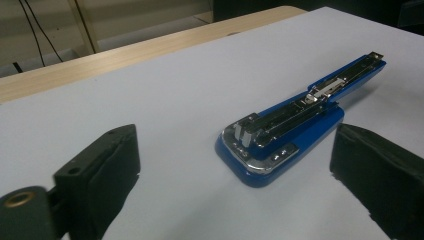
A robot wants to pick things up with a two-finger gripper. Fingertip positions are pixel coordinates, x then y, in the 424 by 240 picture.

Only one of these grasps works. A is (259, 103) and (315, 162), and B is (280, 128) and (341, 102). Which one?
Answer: A

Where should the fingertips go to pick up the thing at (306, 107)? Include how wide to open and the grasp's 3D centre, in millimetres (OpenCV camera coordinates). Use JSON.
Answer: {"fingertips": [[289, 89], [344, 147]], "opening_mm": 86, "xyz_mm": [100, -6, 215]}

